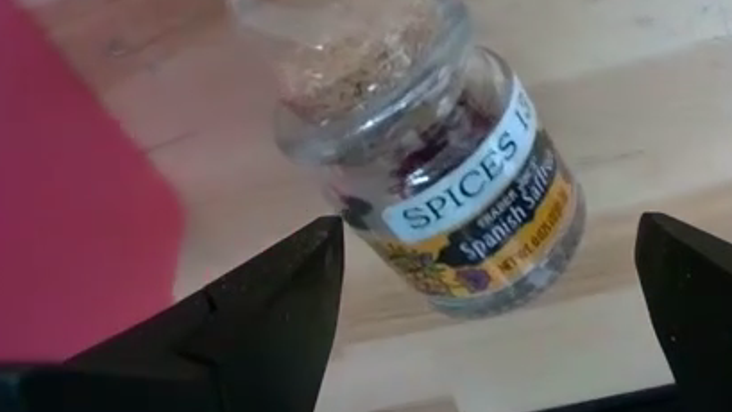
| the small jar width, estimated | 3.8 centimetres |
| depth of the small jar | 9.3 centimetres |
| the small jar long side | 6.0 centimetres |
